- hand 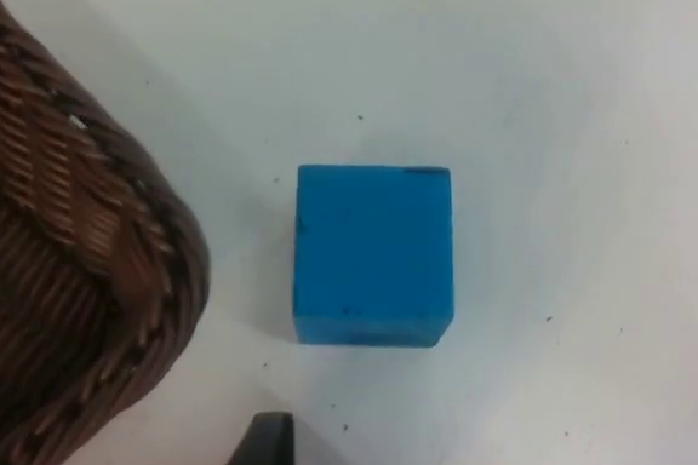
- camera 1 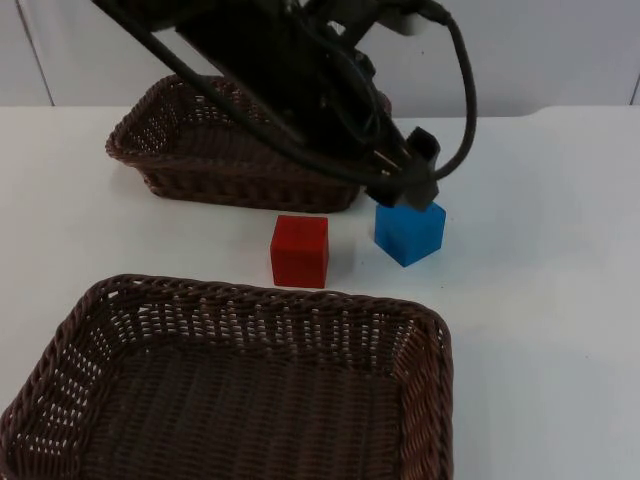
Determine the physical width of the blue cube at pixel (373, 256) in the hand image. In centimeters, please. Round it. 5
